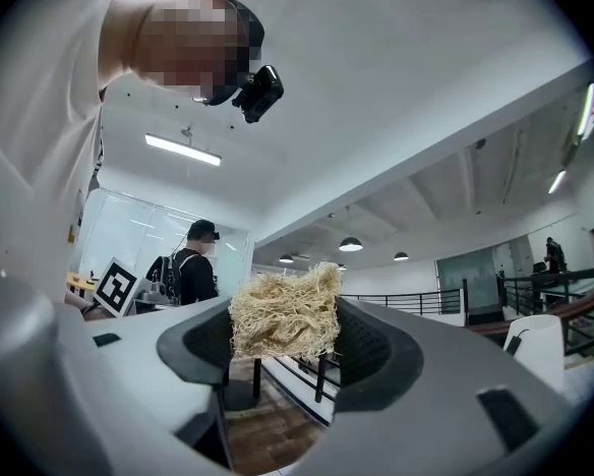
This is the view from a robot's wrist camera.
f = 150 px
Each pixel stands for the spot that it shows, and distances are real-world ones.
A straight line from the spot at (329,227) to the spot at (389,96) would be 4.69 m long.
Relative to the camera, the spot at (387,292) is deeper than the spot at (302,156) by 3.78 m.
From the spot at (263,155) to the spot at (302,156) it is 0.87 m.
